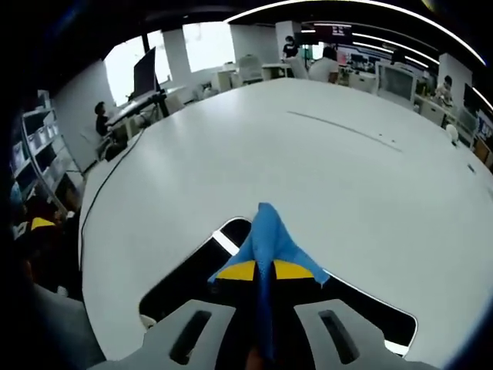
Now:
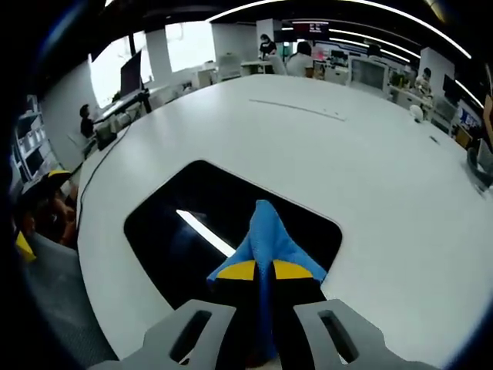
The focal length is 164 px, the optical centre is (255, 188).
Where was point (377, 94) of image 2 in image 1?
[406, 106]
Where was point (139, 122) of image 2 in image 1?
[152, 128]
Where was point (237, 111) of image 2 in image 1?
[278, 128]
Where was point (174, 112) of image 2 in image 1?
[191, 120]
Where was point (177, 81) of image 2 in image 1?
[196, 81]
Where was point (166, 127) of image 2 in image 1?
[184, 142]
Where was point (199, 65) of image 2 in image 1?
[219, 66]
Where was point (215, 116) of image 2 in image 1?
[249, 133]
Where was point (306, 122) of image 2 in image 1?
[367, 155]
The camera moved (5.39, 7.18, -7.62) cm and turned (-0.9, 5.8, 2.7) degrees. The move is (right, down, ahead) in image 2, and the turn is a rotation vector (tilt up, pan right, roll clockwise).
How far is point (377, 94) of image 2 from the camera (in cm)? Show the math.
Same point in image 1: (406, 106)
Lens distortion: too large to triangulate
Estimated depth ≈ 111.3 cm
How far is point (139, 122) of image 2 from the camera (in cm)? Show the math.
Same point in image 1: (152, 128)
Lens distortion: too large to triangulate
Estimated depth ≈ 50.9 cm
